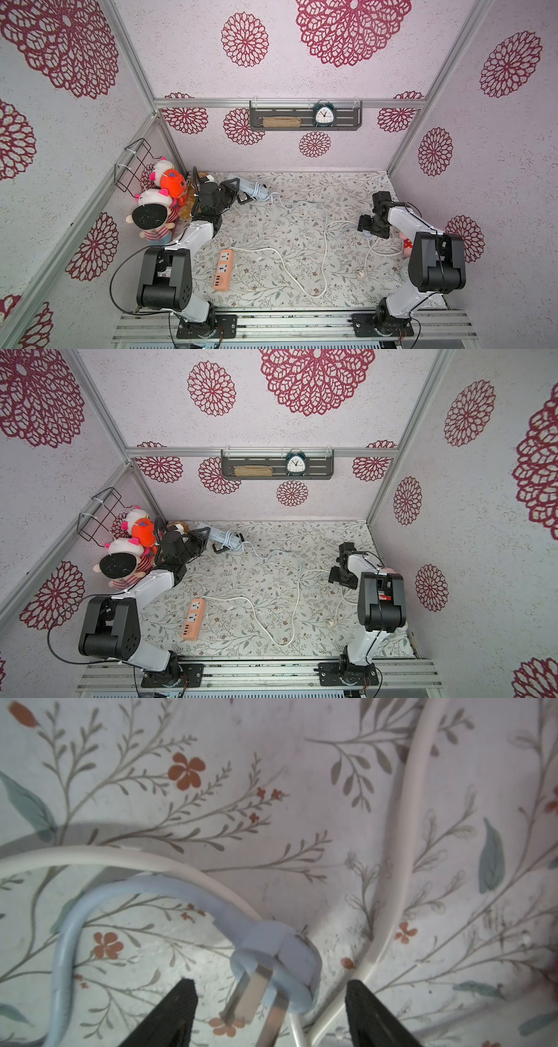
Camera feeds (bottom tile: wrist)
Prompt: Give me the depth of the blue plug at pixel (x=278, y=965). Measure in centimeters. Return JSON.
Response: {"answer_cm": 7.6}

Prompt: How far off is pixel (x=189, y=926) from whoever took this picture in centimeters? Return JSON.
Response: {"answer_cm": 10.8}

Prompt: Does the gap between the lens and pixel (x=380, y=952) exceed 18 centimetres? Return JSON.
Response: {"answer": false}

Prompt: quick q: pixel (x=357, y=839) under 20 centimetres from the cam? Return JSON.
Response: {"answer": true}

Prompt: Determine the distance from the blue plug at pixel (x=278, y=965) to pixel (x=335, y=880). Measure in centimeters. Return JSON.
Response: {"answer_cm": 4.9}

